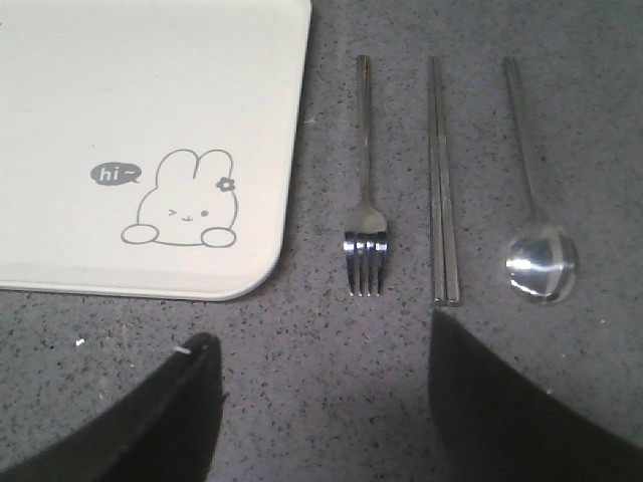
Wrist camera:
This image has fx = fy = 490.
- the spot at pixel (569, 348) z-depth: 25.0 centimeters
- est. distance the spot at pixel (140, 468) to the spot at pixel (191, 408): 2.4 centimeters
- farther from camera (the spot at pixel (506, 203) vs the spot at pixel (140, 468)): The spot at pixel (506, 203)
